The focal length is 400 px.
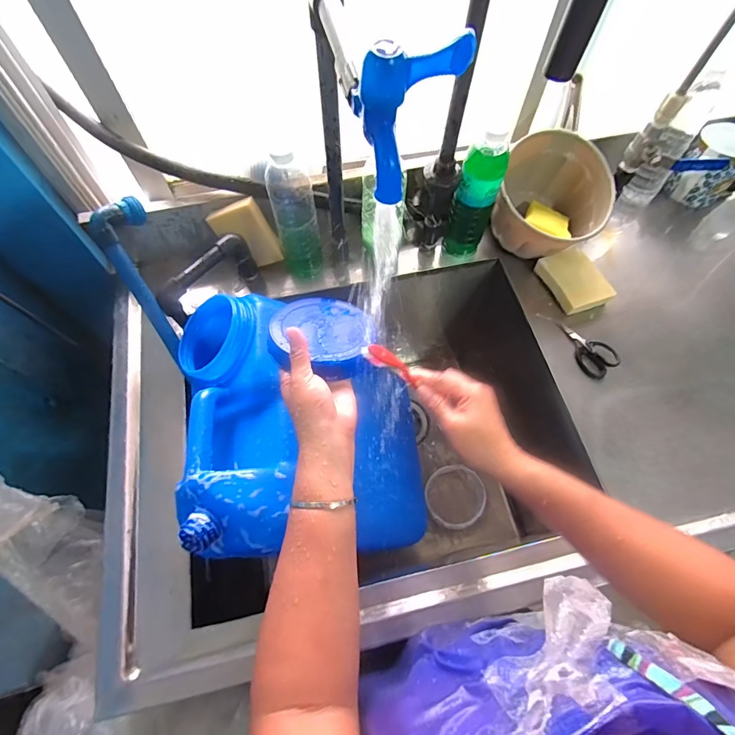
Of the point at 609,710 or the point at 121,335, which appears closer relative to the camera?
the point at 609,710

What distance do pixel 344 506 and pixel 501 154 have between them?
1.545 feet

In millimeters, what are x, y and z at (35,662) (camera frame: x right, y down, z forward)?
(-501, 444, 609)

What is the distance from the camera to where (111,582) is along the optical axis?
0.471 m

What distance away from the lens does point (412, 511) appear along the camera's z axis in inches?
25.48

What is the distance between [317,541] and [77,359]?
66.2cm

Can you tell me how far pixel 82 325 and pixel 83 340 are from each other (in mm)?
28

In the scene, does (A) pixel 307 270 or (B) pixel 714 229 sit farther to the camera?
(B) pixel 714 229

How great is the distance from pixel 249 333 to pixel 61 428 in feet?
1.525

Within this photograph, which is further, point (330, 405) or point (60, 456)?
point (60, 456)

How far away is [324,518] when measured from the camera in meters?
0.350

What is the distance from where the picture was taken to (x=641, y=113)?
1.844ft

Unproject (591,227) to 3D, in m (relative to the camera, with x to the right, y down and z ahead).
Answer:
(0.345, -0.216, 0.622)

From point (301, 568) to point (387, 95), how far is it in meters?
0.350

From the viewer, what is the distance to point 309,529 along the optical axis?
345 millimetres

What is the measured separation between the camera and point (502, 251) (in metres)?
0.666

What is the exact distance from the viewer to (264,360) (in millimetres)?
498

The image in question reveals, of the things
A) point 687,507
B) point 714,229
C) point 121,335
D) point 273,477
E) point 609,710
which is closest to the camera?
point 609,710

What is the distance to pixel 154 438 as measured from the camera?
0.565 meters

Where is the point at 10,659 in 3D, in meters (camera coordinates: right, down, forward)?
(-0.497, 0.406, 0.562)

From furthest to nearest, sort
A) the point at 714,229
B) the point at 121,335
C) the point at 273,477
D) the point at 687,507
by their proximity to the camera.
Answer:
the point at 714,229
the point at 121,335
the point at 687,507
the point at 273,477

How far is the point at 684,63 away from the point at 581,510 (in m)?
0.558

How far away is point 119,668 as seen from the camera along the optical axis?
0.437 m
